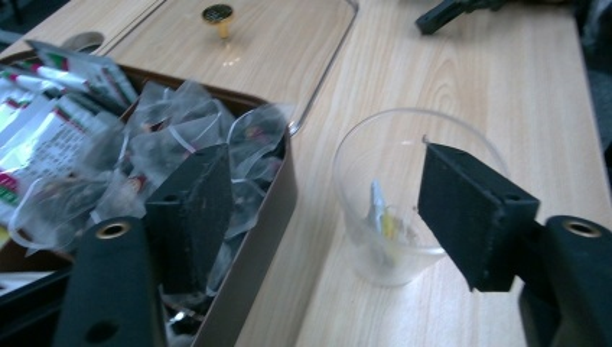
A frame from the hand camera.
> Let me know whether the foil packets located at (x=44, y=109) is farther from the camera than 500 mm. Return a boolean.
False
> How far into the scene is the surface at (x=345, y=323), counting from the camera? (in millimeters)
183 mm.
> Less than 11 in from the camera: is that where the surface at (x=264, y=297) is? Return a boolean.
True
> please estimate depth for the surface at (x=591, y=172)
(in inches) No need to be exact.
9 in.
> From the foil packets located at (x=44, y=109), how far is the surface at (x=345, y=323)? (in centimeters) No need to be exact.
23 cm.
